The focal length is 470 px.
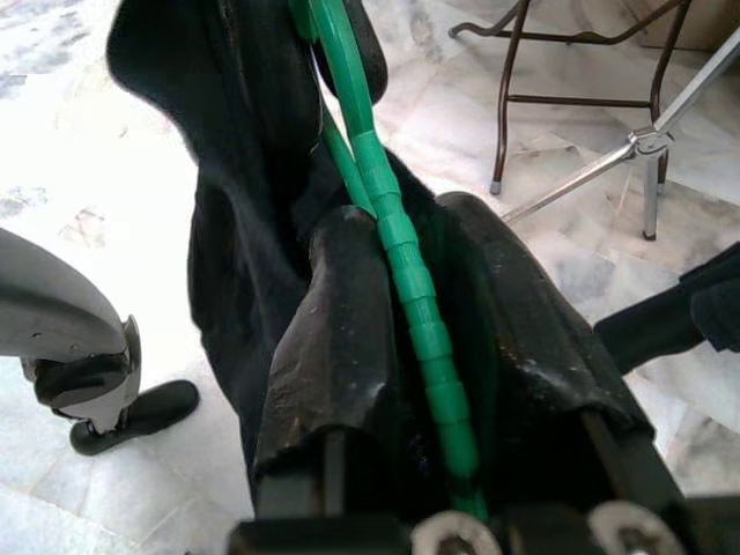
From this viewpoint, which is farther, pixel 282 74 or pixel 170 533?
pixel 170 533

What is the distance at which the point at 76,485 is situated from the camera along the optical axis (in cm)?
69.0

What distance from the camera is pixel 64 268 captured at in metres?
0.367

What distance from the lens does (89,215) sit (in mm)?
918

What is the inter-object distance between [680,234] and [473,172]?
52.9 cm

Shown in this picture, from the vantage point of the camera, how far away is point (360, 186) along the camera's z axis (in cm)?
9.7

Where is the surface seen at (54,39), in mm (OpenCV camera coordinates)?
(-753, -561, 1125)

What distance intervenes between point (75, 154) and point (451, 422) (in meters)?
1.143

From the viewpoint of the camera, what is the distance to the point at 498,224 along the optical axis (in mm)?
78

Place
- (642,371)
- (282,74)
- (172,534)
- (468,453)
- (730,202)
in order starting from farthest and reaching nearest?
(730,202), (642,371), (172,534), (282,74), (468,453)

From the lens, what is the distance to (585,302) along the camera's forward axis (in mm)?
976

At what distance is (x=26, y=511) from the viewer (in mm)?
669

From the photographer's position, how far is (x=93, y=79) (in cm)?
108.5

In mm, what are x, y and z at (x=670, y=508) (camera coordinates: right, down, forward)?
(41, 32, 63)

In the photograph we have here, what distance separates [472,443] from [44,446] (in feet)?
2.811

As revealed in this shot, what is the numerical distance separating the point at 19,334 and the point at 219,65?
0.337 meters

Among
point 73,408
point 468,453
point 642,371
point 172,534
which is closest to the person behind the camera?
point 468,453

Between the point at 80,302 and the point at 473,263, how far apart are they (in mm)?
396

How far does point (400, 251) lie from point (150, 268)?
90.5 centimetres

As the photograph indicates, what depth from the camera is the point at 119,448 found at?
0.720 metres

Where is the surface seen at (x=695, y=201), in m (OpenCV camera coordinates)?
(0.849, -0.180, 1.186)

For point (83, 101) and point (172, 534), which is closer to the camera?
point (172, 534)

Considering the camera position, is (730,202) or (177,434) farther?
(730,202)
